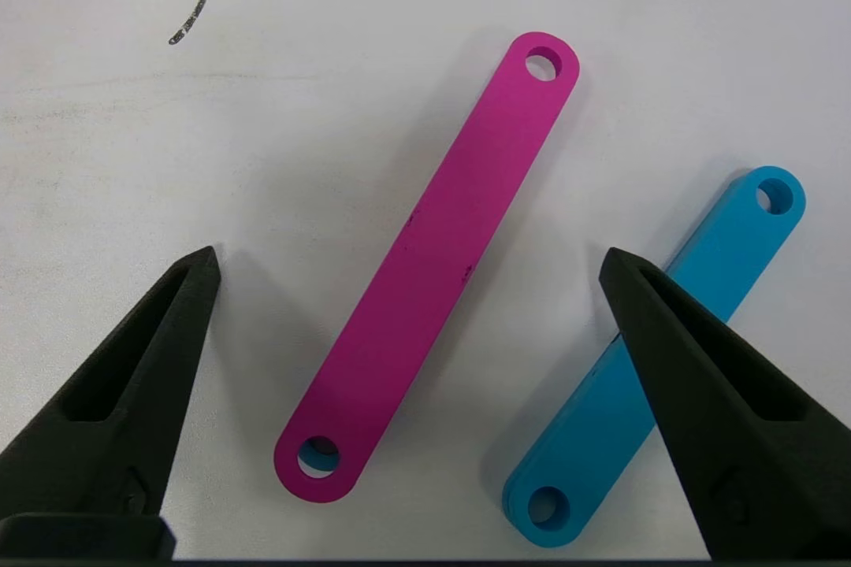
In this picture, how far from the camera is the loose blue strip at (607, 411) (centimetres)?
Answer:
Estimated at 12.2 cm.
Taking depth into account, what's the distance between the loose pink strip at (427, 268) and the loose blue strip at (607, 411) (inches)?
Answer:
About 2.2 in, straight-line.
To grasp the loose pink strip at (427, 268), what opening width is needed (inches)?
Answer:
About 0.8 in, judging by the image.
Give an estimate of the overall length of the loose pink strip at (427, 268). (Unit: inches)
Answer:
It comes to about 5.2 in.
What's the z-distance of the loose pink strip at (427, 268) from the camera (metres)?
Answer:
The loose pink strip at (427, 268) sits about 0.121 m away.
